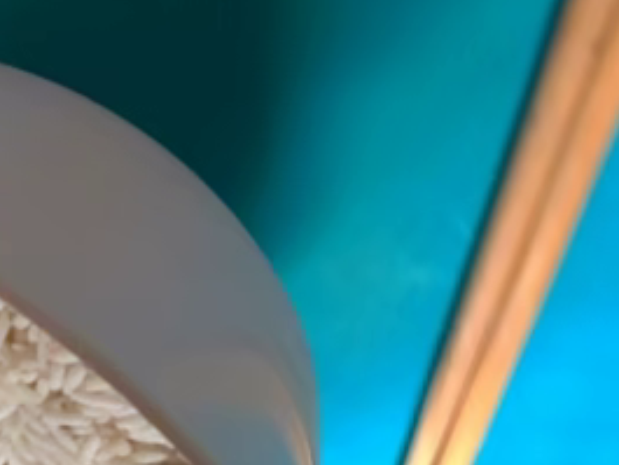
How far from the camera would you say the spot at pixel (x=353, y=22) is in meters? roughly 0.120 meters
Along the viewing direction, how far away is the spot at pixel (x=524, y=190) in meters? roughly 0.128 meters
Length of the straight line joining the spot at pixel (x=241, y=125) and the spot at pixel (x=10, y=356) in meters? roughly 0.054 meters
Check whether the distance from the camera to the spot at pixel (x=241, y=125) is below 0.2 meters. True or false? true
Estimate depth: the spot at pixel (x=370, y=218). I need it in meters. roughly 0.138 meters
